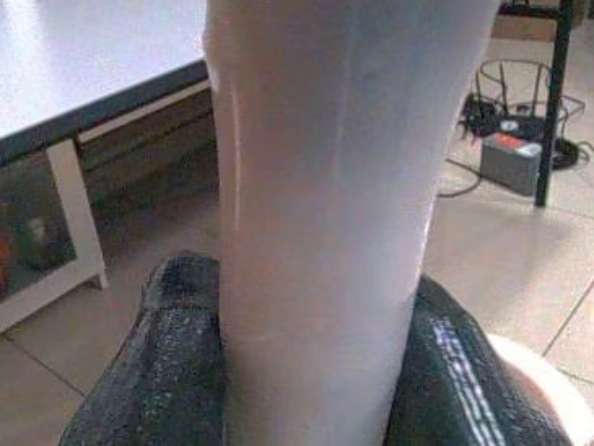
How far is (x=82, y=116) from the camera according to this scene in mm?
499

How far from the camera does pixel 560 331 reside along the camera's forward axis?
120.1 cm

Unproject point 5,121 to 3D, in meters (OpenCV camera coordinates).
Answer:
(-0.219, -0.076, 0.484)

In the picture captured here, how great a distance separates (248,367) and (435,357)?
2.0 cm

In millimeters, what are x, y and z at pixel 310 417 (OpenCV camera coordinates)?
(1, 20, 69)

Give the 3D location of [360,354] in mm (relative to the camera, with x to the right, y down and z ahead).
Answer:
(6, 13, 66)

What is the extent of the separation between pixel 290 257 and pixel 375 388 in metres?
0.019

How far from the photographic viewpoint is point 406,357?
0.245 feet

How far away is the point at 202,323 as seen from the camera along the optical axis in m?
0.070

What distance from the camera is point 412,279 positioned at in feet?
0.218

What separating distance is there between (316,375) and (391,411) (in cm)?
1.5

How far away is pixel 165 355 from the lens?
0.065 metres

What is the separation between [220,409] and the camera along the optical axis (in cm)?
6.3

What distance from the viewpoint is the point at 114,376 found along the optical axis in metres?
0.066

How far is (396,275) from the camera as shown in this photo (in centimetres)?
6.3
